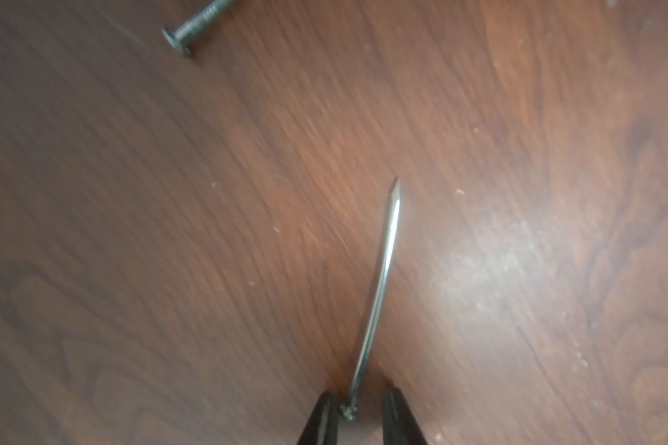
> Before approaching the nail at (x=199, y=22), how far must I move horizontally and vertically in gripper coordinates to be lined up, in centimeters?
left: 4.4 centimeters; up: 10.5 centimeters
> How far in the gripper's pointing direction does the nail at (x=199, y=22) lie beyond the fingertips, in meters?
0.026 meters
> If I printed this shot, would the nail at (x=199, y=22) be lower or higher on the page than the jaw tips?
higher
